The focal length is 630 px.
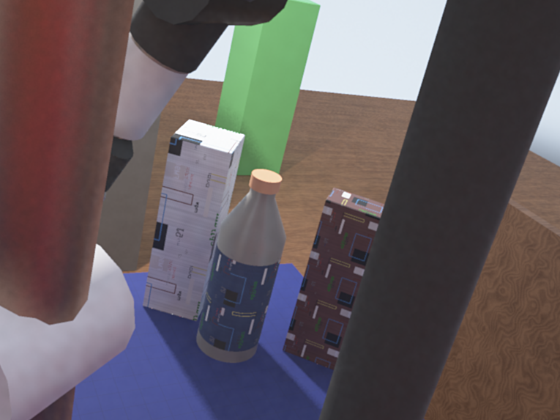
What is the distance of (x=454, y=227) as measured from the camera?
0.296 m

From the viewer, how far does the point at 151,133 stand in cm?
222.5

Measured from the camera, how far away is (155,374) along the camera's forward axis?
0.630 meters

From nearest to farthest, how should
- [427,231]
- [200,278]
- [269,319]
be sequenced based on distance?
[427,231], [200,278], [269,319]

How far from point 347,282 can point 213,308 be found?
0.142 meters

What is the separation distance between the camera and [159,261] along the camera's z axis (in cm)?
69.9

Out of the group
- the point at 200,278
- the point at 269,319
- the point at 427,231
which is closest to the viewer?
the point at 427,231

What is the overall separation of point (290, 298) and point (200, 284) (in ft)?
0.502

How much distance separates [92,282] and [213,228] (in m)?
0.302

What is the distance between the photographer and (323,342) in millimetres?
692

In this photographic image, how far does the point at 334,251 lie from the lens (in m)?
0.649

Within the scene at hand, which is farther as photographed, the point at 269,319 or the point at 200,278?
the point at 269,319

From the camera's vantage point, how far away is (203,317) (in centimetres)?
67.3

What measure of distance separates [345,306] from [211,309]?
142 millimetres

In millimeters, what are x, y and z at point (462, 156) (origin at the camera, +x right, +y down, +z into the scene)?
(82, -24, 283)

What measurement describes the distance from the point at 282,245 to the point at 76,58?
382 millimetres

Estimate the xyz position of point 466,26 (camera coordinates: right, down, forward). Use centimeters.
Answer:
(8.0, -7.8, 26.9)

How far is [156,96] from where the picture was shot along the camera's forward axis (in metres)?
0.465

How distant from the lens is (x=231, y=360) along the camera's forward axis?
67.2 centimetres

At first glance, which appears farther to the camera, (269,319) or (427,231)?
(269,319)

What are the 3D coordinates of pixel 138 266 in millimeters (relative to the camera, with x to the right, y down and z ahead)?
(-562, 224, 2510)

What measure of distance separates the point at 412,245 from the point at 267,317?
18.80 inches
